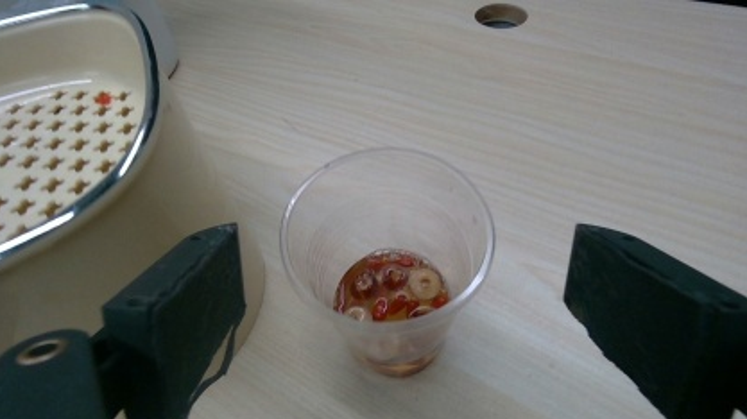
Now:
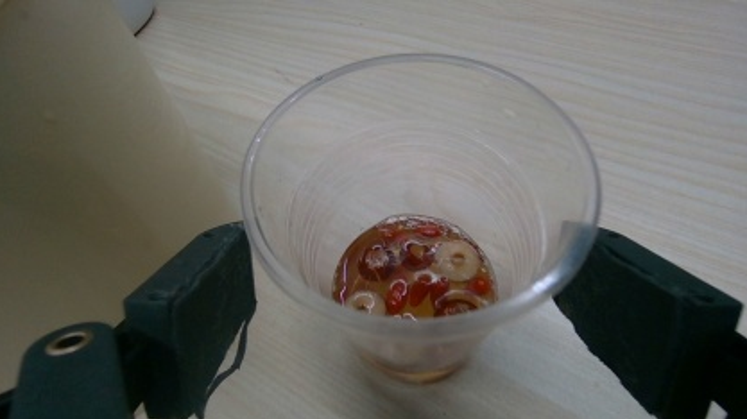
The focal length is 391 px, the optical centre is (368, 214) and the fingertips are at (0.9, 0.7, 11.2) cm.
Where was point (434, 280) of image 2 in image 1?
[407, 298]
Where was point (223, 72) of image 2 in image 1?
[240, 121]
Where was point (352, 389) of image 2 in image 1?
[348, 381]
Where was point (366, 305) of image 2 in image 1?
[358, 316]
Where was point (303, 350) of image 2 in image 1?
[310, 351]
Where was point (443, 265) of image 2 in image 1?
[414, 288]
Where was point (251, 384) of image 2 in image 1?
[271, 377]
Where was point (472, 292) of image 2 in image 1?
[435, 306]
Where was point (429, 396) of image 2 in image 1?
[405, 386]
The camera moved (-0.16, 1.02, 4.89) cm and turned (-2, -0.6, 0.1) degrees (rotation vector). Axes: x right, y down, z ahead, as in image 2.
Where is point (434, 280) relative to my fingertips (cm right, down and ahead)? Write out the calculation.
In image 1: (407, 298)
Lens distortion: small
Without the rotation = (407, 298) rotated by (2, 0.6, -0.1) degrees = (411, 284)
Disparity in x = 411 - 434 = -23 px
Pixels from centre = 411 - 368 = 43 px
Depth = (focal length * move right - pixels from centre * move ahead) / disparity = (391 * (-0.16) - 43 * 4.89) / (-23) = (-62.56 - 210.27) / (-23) = -272.83 / (-23) = 11.9 cm
Right of the camera = (x - centre x) * depth / focal length = (434 - 368) * 11.9 / 391 = 2.0 cm
Down from the camera = (y - centre y) * depth / focal length = (280 - 214) * 11.9 / 391 = 2.0 cm
Offset = (right, down, depth) - fingertips = (2.0, 2.0, 11.9) - (0.9, 0.7, 11.2) = (1.1, 1.3, 0.7) cm
Between the fingers? maybe
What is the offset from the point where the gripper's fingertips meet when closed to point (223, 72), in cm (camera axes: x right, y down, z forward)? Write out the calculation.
In image 1: (240, 121)
Lens distortion: small
Without the rotation = (240, 121) rotated by (2, 0.6, -0.1) degrees = (243, 107)
Disparity in y = 107 - 72 = 35 px
Pixels from centre = 107 - 214 = -107 px
Depth = (focal length * move down - pixels from centre * move ahead) / disparity = (391 * 1.02 - (-107) * 4.89) / 35 = (398.82 - (-523.23)) / 35 = 922.05 / 35 = 26.3 cm
Right of the camera ~ -9.9 cm
Down from the camera ~ -9.6 cm
Offset = (right, down, depth) - fingertips = (-9.9, -9.6, 26.3) - (0.9, 0.7, 11.2) = (-10.8, -10.3, 15.1) cm
Between the fingers? no
